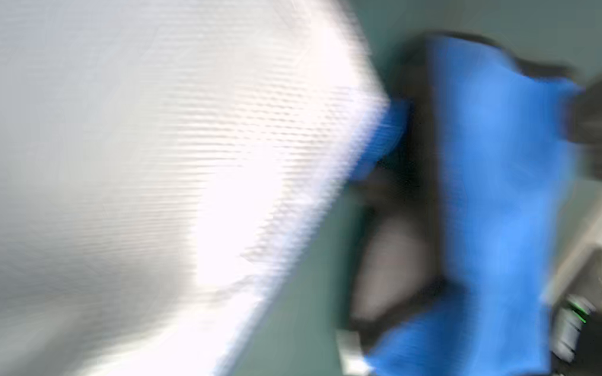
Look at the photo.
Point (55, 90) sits 0.098 meters from the camera.
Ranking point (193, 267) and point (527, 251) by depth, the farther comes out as point (527, 251).
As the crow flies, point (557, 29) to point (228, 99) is 0.239 meters.
